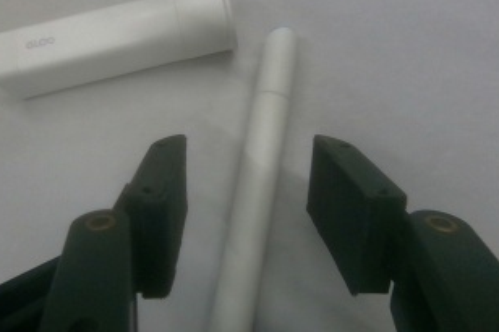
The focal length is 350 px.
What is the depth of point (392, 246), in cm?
7.0
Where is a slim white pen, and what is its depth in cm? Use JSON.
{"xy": [263, 162], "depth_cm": 12.0}
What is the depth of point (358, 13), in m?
0.142
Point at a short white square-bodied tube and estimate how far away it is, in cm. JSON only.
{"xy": [109, 34], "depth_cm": 12.1}
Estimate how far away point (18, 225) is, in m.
0.127
